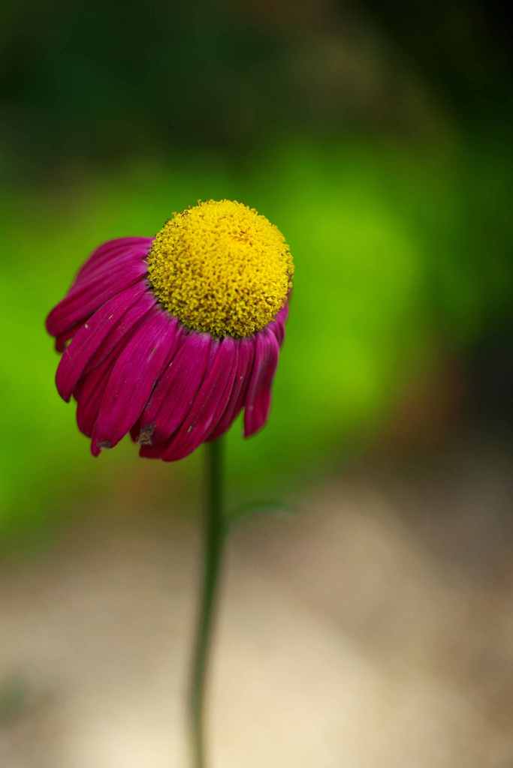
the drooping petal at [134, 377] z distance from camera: 166mm
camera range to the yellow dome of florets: 166mm
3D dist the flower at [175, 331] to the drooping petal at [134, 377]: 8mm
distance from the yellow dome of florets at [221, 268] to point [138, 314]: 13mm
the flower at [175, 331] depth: 168mm
